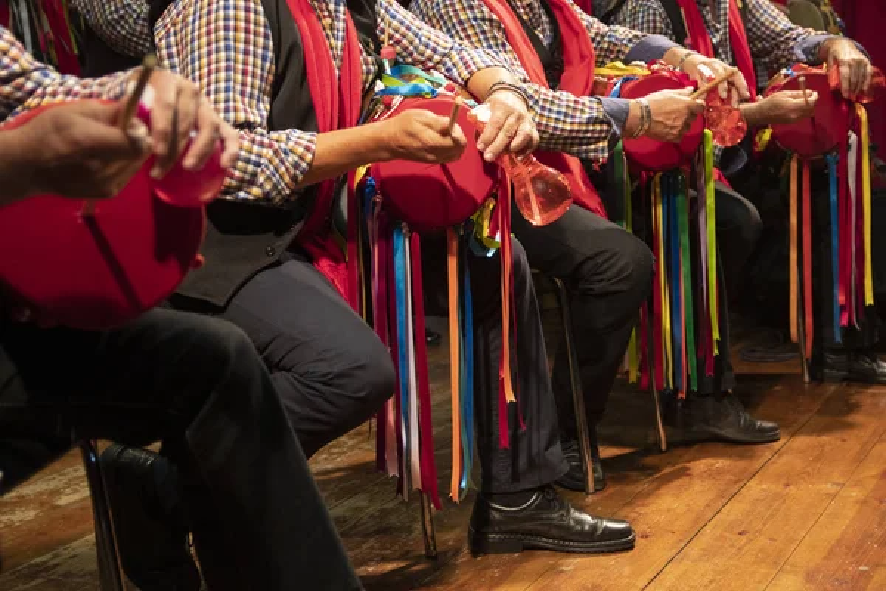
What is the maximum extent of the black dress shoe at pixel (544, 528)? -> Roughly 28 cm at its longest.
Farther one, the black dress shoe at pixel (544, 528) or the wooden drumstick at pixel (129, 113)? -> The black dress shoe is further.
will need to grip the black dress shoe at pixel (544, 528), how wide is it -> Around 11 cm, I'd say.
